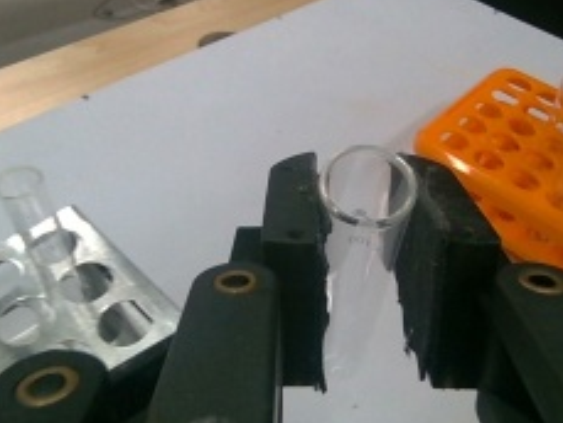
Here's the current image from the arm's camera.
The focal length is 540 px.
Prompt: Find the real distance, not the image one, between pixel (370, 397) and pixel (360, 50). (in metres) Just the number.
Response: 0.312

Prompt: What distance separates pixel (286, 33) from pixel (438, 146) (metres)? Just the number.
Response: 0.227

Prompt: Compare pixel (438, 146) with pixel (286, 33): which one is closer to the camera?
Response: pixel (438, 146)

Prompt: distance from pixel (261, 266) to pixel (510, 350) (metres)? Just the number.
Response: 0.037

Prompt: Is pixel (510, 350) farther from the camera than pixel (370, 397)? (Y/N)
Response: N

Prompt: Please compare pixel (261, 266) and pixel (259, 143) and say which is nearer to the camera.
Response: pixel (261, 266)

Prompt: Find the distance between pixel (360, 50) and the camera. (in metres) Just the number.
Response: 0.463

